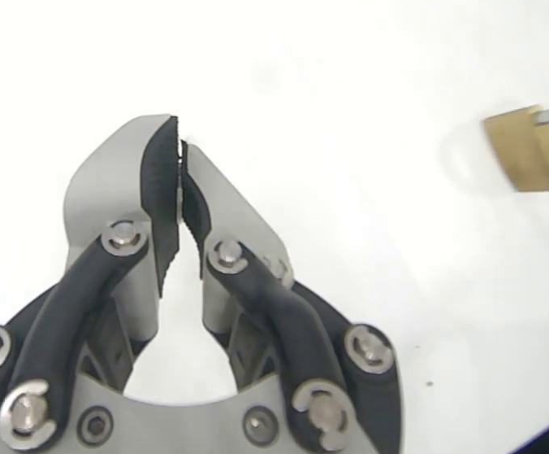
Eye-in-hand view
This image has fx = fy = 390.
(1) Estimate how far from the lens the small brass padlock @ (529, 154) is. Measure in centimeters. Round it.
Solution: It's about 22 centimeters away.
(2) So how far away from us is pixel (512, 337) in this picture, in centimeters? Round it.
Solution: Depth: 25 centimeters.
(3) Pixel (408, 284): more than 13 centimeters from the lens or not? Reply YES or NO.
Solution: YES
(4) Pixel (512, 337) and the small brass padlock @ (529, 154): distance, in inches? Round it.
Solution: They're about 4 inches apart.
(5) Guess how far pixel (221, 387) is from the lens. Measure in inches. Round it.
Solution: Roughly 8 inches.
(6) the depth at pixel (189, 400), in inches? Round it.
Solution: Roughly 8 inches.
